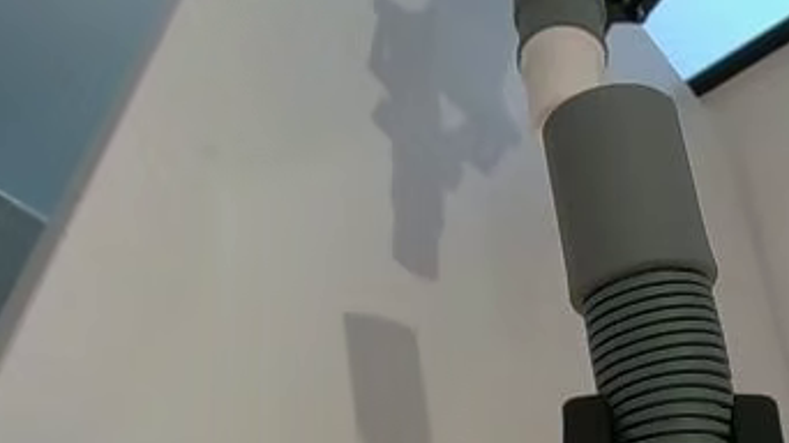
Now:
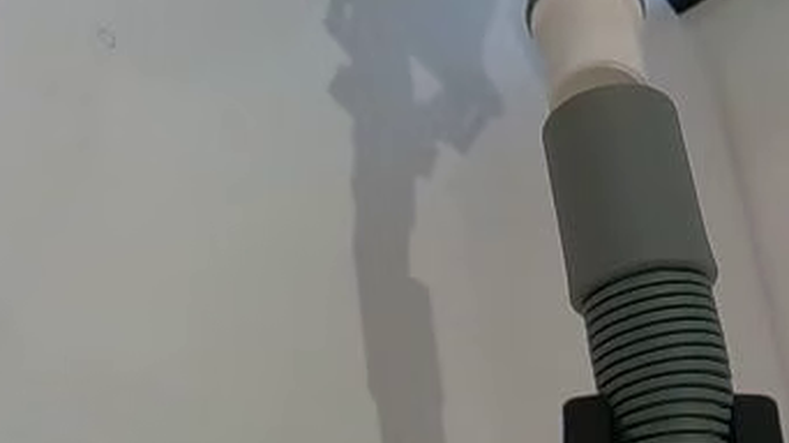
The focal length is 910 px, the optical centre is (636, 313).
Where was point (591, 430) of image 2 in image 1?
on the gripper
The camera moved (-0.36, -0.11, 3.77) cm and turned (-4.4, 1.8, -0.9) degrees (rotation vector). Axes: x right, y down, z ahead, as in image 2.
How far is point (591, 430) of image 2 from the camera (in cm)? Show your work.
Same point in image 1: it moves with the camera, so can't triangulate
Estimated depth ~ 16.6 cm
